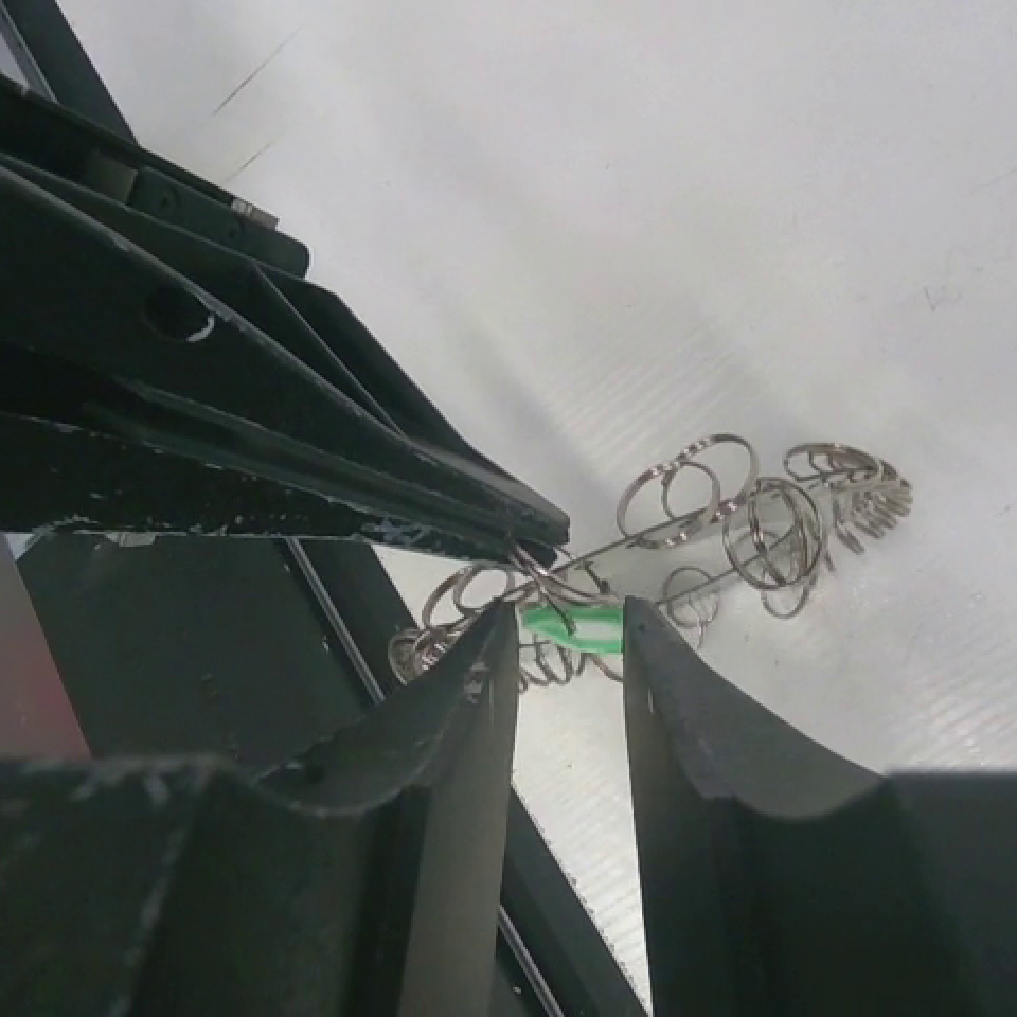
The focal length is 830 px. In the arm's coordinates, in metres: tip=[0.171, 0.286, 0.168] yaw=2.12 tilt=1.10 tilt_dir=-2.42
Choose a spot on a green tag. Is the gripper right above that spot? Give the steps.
Green tag: at (596, 634)
Where the gripper would land: (607, 625)
Offset right in the picture ≈ -0.003 m
Offset up in the picture ≈ -0.002 m
Picture right, in the arm's axes = (cos(yaw), sin(yaw)) = (cos(2.12), sin(2.12)) = (-0.522, 0.853)
Picture up, in the arm's axes = (-sin(yaw), cos(yaw)) = (-0.853, -0.522)
Move = offset right × picture right + offset up × picture up = -0.003 × (-0.522, 0.853) + (-0.002) × (-0.853, -0.522) = (0.003, -0.002) m
New position = tip + move = (0.171, 0.286) + (0.003, -0.002) = (0.174, 0.284) m
Distance to move = √(0.003² + (-0.002)²) = 0.004 m
Lined up (within 0.02 m)? 0.004 < 0.02, so yes
